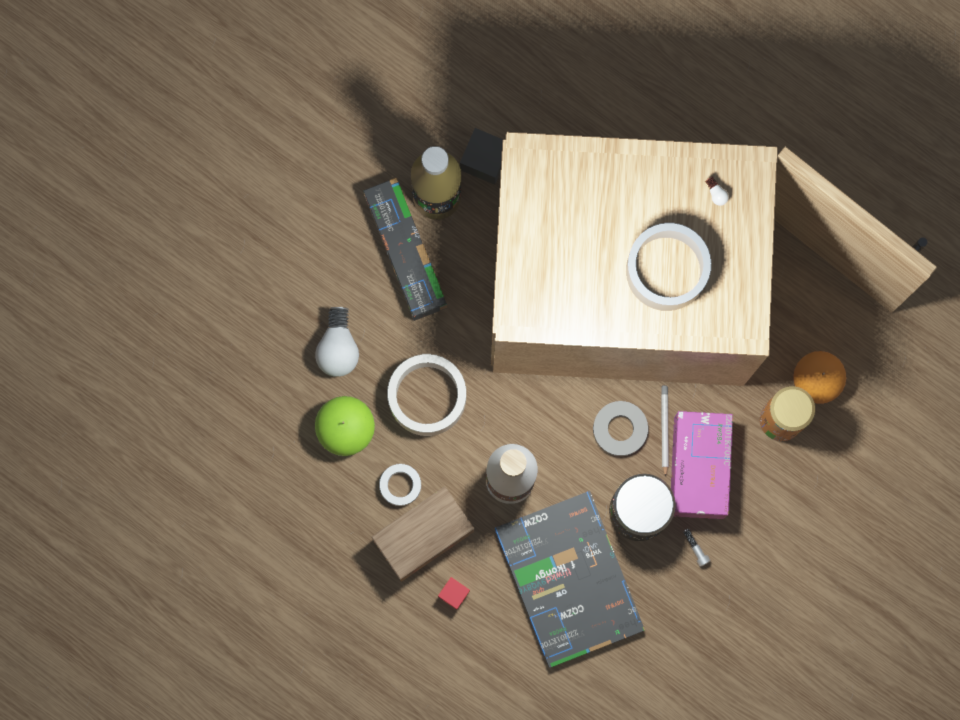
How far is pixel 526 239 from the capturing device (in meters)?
3.225

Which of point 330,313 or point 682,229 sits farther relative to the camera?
point 330,313

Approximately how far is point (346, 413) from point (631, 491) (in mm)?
357

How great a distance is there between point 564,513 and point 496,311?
35.8cm

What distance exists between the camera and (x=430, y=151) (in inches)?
130.02

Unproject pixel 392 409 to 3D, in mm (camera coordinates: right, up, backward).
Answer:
(-106, -60, -3448)

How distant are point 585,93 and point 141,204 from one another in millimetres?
569

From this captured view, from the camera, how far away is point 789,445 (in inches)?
137.53

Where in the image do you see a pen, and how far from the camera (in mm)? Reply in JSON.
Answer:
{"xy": [664, 427], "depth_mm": 3487}

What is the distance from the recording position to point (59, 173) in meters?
3.532

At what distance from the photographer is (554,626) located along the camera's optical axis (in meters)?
3.448

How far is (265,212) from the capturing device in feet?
11.571

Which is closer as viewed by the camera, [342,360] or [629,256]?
[629,256]

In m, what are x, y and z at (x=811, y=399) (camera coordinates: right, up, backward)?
(0.393, -0.047, -3.368)

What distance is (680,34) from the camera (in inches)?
140.08

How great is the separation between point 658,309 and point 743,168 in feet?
0.625

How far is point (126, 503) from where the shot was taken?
3.480 m
